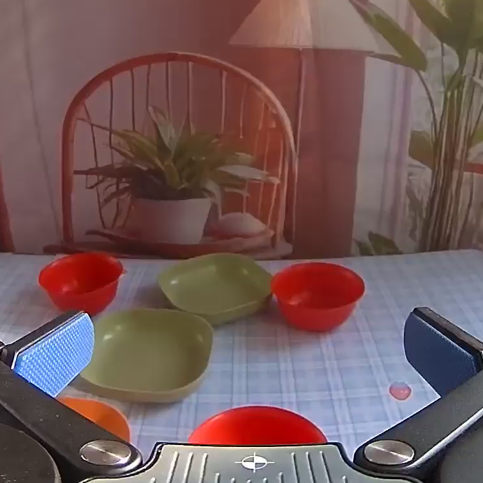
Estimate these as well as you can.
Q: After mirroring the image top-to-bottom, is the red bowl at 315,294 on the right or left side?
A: right
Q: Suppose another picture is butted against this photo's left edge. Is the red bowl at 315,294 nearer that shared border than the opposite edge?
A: no
